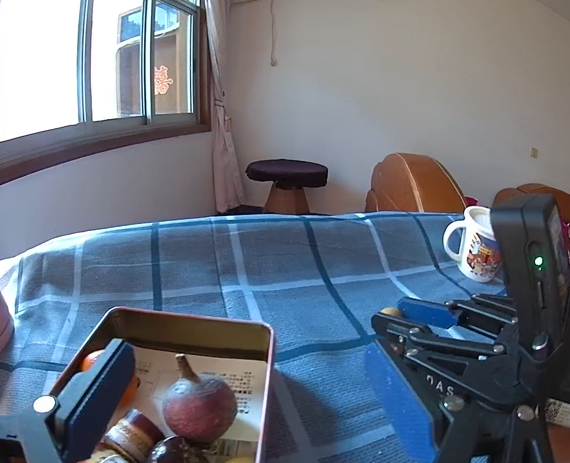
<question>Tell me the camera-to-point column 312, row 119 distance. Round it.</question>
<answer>~234 centimeters</answer>
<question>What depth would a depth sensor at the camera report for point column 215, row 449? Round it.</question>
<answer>~16 centimeters</answer>
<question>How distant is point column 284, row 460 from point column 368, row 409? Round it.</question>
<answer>~8 centimeters</answer>
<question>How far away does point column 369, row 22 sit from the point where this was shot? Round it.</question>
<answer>~192 centimeters</answer>
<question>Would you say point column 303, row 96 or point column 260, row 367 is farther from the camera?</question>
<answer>Point column 303, row 96</answer>
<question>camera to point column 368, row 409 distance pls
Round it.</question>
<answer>~20 centimeters</answer>
